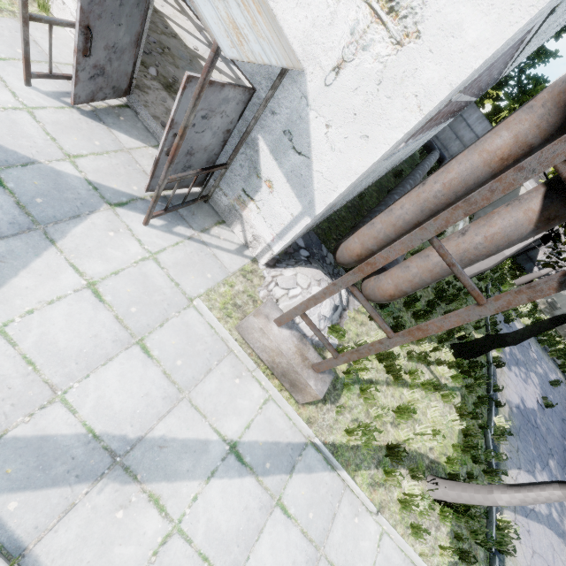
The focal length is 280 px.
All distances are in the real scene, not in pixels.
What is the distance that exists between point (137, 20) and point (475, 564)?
38.7 feet

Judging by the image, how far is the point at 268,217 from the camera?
526cm

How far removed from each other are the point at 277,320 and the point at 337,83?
3431mm

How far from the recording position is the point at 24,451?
9.32ft

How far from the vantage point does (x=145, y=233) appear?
4691 millimetres

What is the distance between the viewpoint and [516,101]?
2191cm

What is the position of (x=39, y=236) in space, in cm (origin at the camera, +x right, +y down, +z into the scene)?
(-324, -62, 377)

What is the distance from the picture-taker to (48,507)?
2768 millimetres

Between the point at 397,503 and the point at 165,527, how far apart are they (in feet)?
13.8

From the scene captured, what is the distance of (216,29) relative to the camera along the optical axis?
2.65 metres

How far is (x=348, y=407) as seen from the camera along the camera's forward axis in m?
5.59

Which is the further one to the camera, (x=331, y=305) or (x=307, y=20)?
(x=331, y=305)

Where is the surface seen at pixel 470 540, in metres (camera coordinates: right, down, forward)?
(3.89, 5.36, 5.89)

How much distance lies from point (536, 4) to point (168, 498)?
630cm

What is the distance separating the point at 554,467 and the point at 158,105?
16306mm

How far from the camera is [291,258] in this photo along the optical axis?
6457 mm

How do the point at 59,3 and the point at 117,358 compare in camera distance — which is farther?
the point at 59,3

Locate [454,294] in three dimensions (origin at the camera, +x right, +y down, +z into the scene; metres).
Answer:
(6.76, 0.44, 11.17)

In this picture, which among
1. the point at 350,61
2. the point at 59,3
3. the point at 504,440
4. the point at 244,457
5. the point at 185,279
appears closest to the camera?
the point at 350,61

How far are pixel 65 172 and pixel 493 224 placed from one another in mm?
6348

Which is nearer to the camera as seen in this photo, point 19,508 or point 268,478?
point 19,508

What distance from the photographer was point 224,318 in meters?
4.84

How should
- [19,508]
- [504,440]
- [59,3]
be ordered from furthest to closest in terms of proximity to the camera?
[504,440], [59,3], [19,508]
